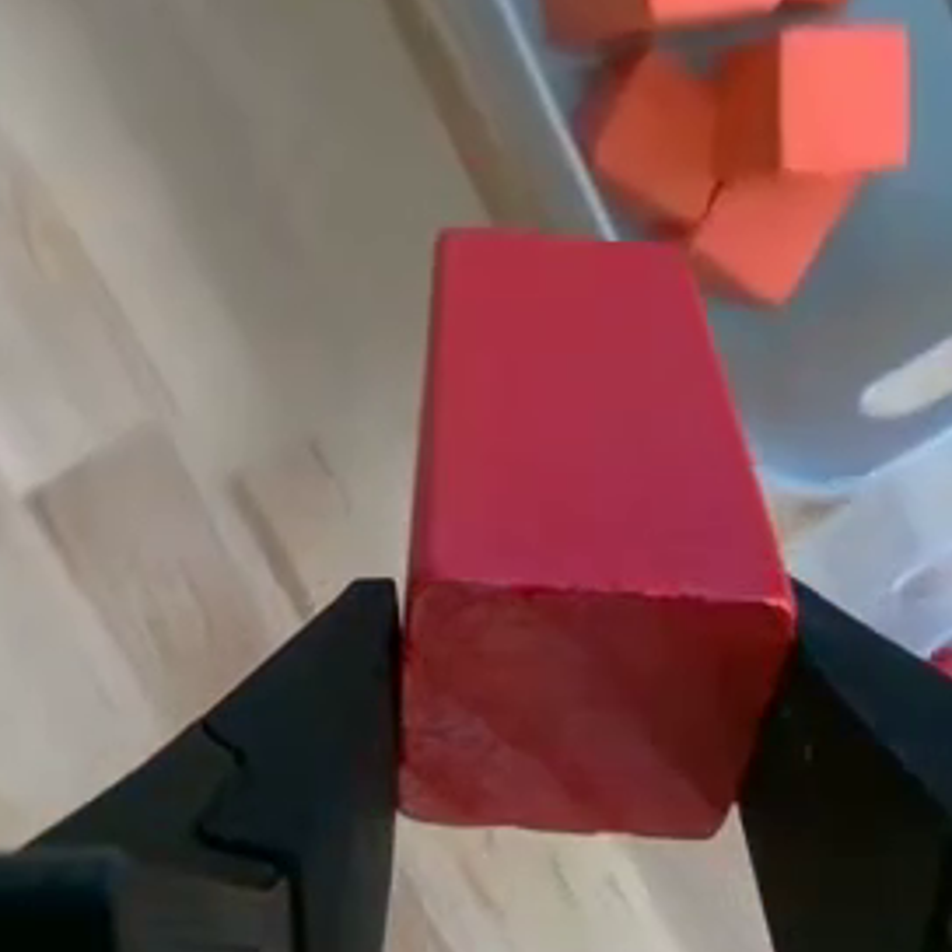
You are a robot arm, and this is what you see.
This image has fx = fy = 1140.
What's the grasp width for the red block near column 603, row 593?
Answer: approx. 2.8 cm
